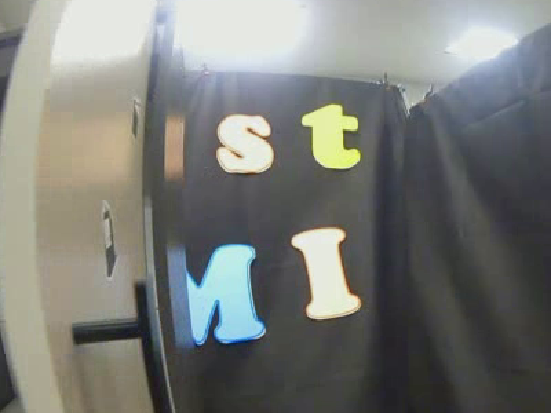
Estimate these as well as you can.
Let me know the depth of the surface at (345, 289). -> 1.3 meters.
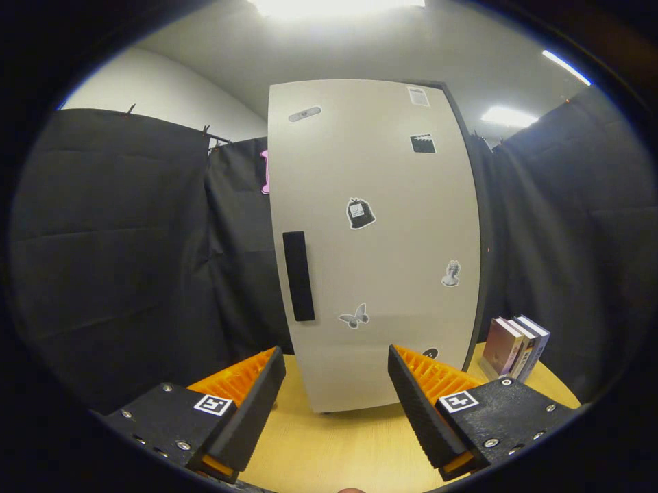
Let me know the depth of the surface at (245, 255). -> 0.9 meters.
